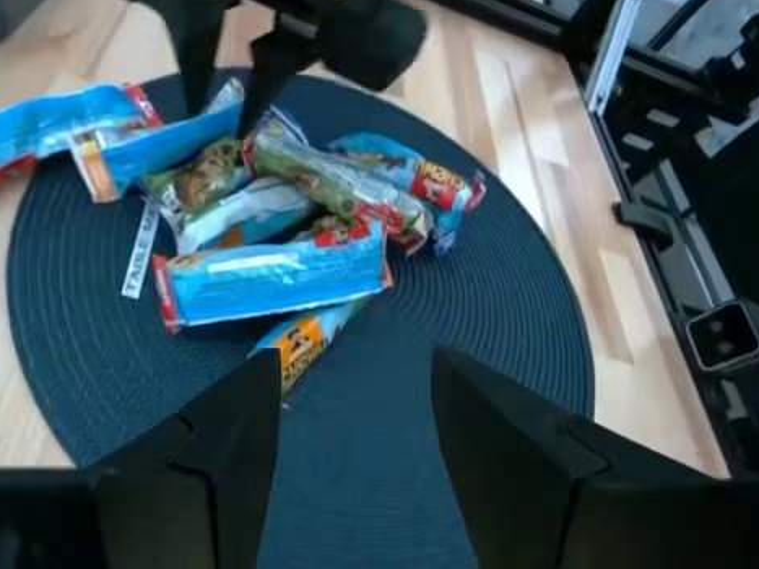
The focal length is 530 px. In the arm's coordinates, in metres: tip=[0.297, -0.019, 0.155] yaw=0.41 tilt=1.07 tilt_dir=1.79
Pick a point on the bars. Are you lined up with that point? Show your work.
Bars: pixel (275, 228)
Spot straight below the gripper: (216, 547)
Error right in the picture ~ 0.010 m
Error up in the picture ~ 0.168 m
Picture right, in the arm's axes = (cos(yaw), sin(yaw)) = (cos(0.41), sin(0.41)) = (0.917, 0.399)
Picture up, in the arm's axes = (-sin(yaw), cos(yaw)) = (-0.399, 0.917)
Move = error right * picture right + error up * picture up = 0.010 * (0.917, 0.399) + 0.168 * (-0.399, 0.917) = (-0.058, 0.158) m
Goal = tip + move = (0.297, -0.019) + (-0.058, 0.158) = (0.239, 0.139) m
Length of the move = sqrt((-0.058)**2 + 0.158**2) = 0.168 m
Lined up (within 0.02 m)? 0.168 >= 0.02, so no
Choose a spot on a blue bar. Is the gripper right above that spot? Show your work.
Blue bar: pixel (140, 147)
Spot straight below the gripper: (216, 547)
Error right in the picture ~ -0.075 m
Error up in the picture ~ 0.196 m
Picture right, in the arm's axes = (cos(yaw), sin(yaw)) = (cos(0.41), sin(0.41)) = (0.917, 0.399)
Picture up, in the arm's axes = (-sin(yaw), cos(yaw)) = (-0.399, 0.917)
Move = error right * picture right + error up * picture up = -0.075 * (0.917, 0.399) + 0.196 * (-0.399, 0.917) = (-0.147, 0.150) m
Goal = tip + move = (0.297, -0.019) + (-0.147, 0.150) = (0.150, 0.131) m
Length of the move = sqrt((-0.147)**2 + 0.150**2) = 0.210 m
Lined up (within 0.02 m)? 0.210 >= 0.02, so no
